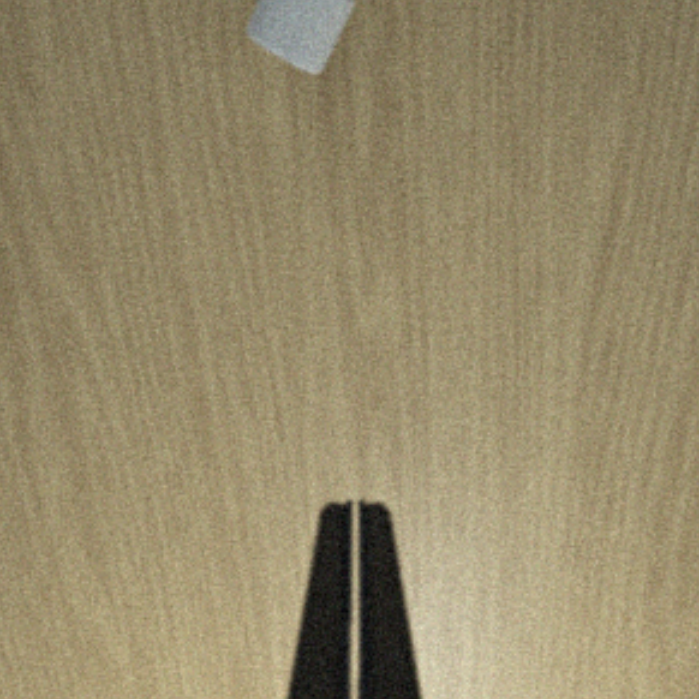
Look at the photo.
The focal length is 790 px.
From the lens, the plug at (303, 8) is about twelve inches away.
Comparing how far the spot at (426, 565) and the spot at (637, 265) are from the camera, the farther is the spot at (426, 565).
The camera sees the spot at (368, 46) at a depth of thirteen inches.
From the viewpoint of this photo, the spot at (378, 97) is thirteen inches away.
